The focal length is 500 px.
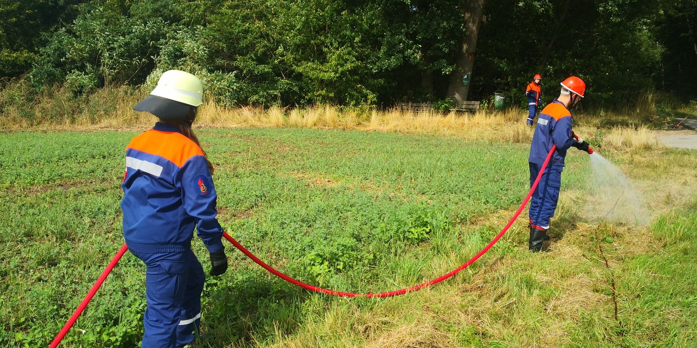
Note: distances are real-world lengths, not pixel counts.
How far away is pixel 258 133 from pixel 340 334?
473 inches

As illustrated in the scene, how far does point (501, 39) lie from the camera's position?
24.3 meters

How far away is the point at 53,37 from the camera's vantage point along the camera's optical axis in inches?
978

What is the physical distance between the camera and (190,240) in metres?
3.36

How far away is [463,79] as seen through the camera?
21.6 meters

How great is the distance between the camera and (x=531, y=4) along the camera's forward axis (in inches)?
854

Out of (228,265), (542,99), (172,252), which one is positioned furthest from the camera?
(542,99)

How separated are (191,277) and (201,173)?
0.95 metres

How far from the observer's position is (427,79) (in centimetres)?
2398

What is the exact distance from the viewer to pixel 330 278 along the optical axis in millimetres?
4864

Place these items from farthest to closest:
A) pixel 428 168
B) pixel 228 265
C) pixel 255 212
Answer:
pixel 428 168, pixel 255 212, pixel 228 265

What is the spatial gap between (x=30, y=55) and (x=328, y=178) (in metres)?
25.5

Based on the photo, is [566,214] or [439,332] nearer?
[439,332]

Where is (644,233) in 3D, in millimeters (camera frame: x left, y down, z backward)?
(-3755, 754, -6254)

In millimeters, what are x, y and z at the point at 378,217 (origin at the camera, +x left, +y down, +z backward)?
(-388, 564, -6393)

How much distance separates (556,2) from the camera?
22.6 metres

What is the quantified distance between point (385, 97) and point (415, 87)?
1.75m

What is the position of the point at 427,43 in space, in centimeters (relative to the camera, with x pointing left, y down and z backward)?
(-362, -594, -2265)

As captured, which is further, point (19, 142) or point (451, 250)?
point (19, 142)

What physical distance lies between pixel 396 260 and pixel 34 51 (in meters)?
30.7

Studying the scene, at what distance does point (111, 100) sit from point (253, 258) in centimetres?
1762

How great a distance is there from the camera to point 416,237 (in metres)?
6.06

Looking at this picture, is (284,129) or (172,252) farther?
(284,129)
